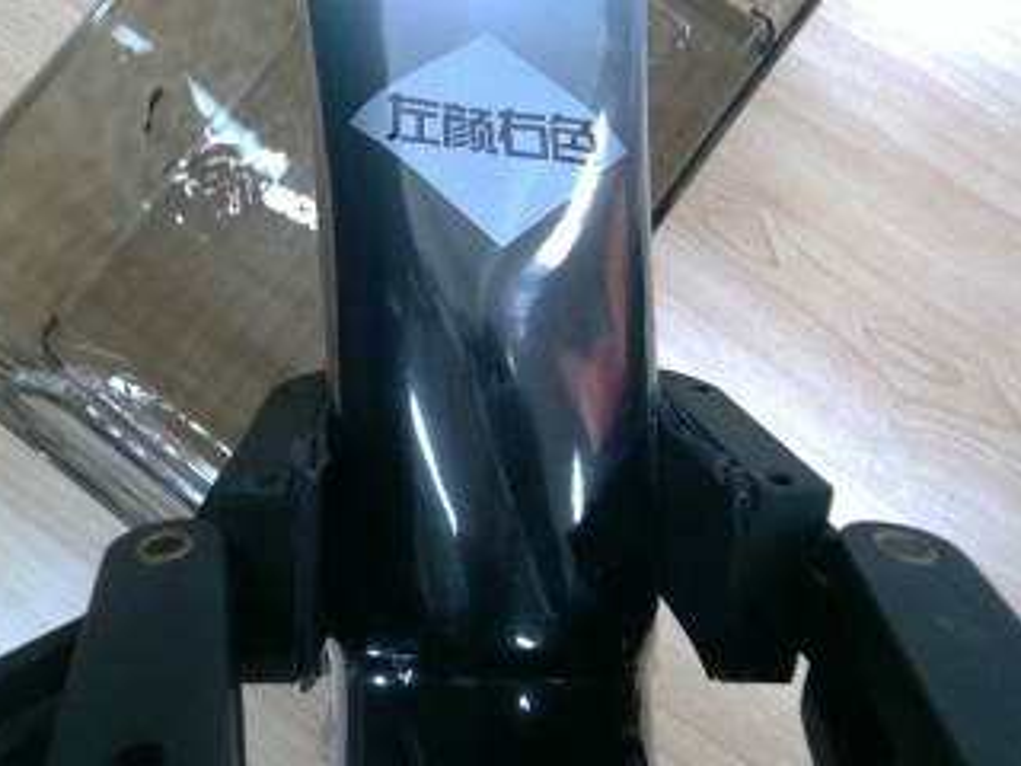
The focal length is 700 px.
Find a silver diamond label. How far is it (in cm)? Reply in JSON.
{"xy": [483, 126], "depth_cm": 7.5}
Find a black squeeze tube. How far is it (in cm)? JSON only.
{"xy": [489, 528], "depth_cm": 7.4}
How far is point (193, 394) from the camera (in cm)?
24.8
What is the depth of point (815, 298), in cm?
24.4
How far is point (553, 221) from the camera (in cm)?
7.7
